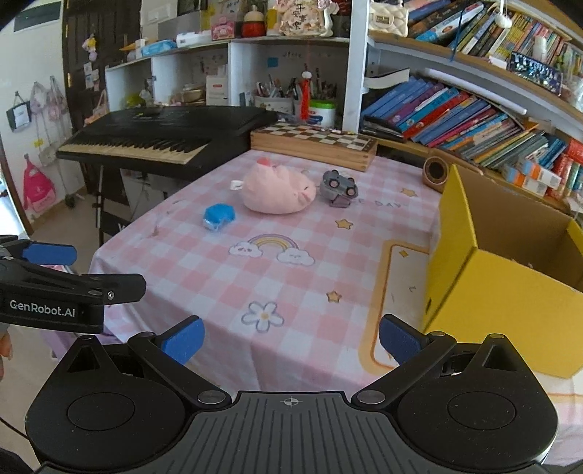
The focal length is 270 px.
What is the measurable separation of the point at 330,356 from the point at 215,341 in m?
0.12

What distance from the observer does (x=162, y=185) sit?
3.640ft

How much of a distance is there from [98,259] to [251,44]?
857 millimetres

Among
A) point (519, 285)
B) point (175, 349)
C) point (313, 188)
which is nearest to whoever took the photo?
point (175, 349)

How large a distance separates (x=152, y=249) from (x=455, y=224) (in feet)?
1.18

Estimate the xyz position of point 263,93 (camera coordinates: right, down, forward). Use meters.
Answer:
(-0.101, -0.543, 0.819)

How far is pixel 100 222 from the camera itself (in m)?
1.08

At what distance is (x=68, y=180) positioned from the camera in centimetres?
176.0

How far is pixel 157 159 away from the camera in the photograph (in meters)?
0.56

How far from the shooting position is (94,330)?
0.384ft

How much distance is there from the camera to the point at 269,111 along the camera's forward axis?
0.71 metres

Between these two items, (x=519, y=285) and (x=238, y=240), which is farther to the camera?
(x=238, y=240)

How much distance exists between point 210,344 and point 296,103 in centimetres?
81.3

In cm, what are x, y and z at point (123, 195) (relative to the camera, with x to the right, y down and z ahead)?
(-125.2, -41.9, 170.6)

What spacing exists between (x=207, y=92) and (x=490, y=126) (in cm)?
92.9

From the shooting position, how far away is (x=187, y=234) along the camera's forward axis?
354mm

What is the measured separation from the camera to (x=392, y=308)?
27.2cm

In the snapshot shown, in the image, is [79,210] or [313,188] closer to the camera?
[313,188]

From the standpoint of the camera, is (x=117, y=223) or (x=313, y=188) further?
(x=117, y=223)

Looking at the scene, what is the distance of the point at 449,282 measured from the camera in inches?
8.18

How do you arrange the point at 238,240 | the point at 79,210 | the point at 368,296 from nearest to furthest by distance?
the point at 368,296 → the point at 238,240 → the point at 79,210

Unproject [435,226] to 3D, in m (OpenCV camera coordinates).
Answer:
(0.201, -0.036, 0.348)

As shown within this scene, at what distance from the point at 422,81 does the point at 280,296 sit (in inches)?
26.36
